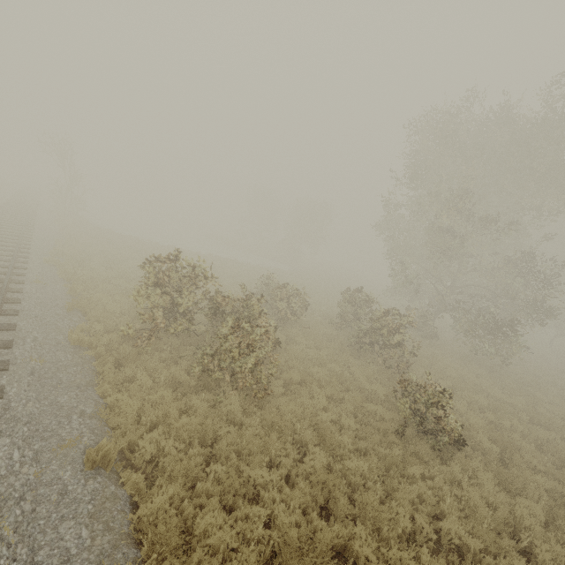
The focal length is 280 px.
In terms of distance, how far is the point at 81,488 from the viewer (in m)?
4.51

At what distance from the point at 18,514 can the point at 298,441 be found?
5.51 metres

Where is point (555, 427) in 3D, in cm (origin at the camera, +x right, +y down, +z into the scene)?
(1121, 596, 1159)

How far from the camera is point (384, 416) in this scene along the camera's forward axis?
29.8 feet

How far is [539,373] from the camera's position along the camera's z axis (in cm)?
1964

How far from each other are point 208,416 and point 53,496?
320 cm

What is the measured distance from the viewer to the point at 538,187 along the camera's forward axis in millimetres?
18484

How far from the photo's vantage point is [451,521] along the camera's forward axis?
20.2ft

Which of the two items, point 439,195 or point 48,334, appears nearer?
point 48,334

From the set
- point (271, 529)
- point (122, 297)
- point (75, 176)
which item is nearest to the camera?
point (271, 529)

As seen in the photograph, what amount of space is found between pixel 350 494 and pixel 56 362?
25.8 feet

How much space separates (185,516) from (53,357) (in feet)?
18.0

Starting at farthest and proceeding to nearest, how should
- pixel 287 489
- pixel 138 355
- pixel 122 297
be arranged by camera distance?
pixel 122 297 → pixel 138 355 → pixel 287 489

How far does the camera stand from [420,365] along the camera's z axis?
13648mm

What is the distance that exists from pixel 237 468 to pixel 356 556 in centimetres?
267

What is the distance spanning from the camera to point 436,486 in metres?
6.96

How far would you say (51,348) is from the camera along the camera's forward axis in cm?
776

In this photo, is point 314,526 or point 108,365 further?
point 108,365

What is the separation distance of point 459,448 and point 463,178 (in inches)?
605

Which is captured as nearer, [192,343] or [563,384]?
[192,343]

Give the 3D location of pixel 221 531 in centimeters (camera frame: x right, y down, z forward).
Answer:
(-97, 396, 448)

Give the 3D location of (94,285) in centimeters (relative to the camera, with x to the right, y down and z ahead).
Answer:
(-899, 15, 1347)

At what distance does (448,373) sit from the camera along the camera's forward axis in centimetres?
1450
